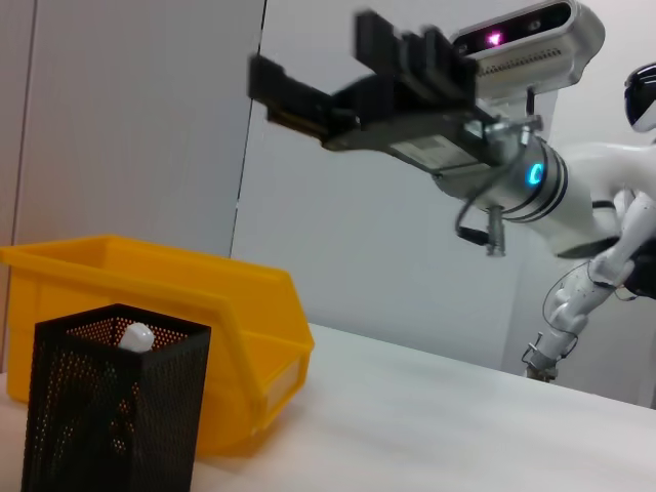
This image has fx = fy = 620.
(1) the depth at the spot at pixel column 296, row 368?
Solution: Looks like 52.1 centimetres.
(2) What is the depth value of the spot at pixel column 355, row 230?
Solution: Close to 86.8 centimetres.
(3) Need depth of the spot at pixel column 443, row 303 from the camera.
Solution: The spot at pixel column 443, row 303 sits about 84.7 centimetres away.
